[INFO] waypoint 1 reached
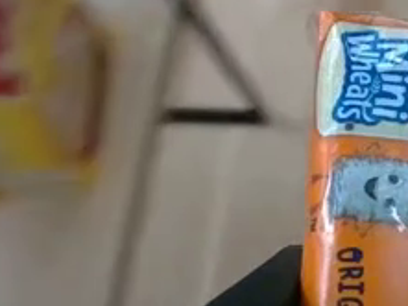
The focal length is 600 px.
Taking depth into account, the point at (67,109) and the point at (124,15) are 2.5 inches apart.
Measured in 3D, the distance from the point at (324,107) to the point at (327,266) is 1.0 inches.
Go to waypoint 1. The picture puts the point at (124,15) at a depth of 11.0 inches.
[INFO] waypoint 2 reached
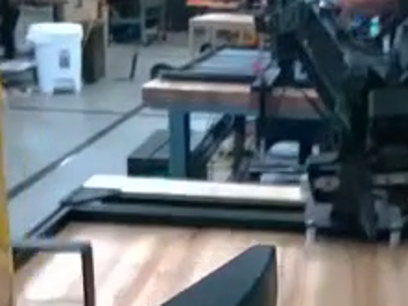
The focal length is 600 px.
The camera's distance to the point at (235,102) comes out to 72.5 inches.
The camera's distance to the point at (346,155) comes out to 23.3 inches.
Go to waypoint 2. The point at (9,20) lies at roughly 243.6 inches from the camera.
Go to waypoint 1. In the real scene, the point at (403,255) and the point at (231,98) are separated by 13.5 inches, point to point.
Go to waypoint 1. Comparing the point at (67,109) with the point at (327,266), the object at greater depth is the point at (67,109).
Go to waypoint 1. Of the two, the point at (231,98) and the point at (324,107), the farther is the point at (231,98).
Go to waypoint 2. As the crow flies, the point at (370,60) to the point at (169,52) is 211.5 inches.
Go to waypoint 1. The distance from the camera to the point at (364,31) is 3.9 inches.
